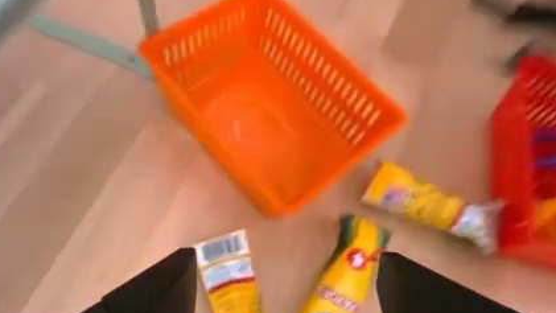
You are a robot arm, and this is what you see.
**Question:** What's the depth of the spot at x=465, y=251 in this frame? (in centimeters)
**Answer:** About 34.4 centimeters

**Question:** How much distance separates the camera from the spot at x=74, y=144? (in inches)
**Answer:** About 12.9 inches

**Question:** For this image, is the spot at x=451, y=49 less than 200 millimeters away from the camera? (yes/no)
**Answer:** No

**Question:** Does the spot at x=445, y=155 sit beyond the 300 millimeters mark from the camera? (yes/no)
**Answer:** Yes

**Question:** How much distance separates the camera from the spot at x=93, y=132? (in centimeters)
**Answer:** About 33.7 centimeters

